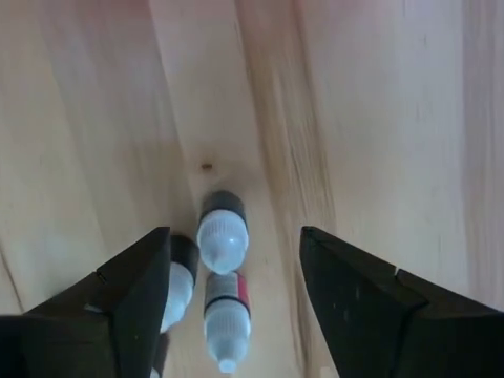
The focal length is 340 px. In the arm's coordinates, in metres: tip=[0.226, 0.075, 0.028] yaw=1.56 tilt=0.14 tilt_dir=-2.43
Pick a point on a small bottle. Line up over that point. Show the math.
Small bottle: at (227, 299)
Where the gripper would land: (243, 243)
Offset right in the image ≈ -0.006 m
Offset up in the image ≈ -0.030 m
Image right, in the arm's axes = (cos(yaw), sin(yaw)) = (cos(1.56), sin(1.56)) = (0.011, 1.000)
Image up, in the arm's axes = (-sin(yaw), cos(yaw)) = (-1.000, 0.011)
Move = offset right × image right + offset up × image up = -0.006 × (0.011, 1.000) + (-0.030) × (-1.000, 0.011) = (0.030, -0.006) m
Goal = tip + move = (0.226, 0.075) + (0.030, -0.006) = (0.256, 0.069) m
Length of the move = √(0.030² + (-0.006)²) = 0.031 m
Lined up before moving (within 0.02 m)? 0.031 ≥ 0.02, so no
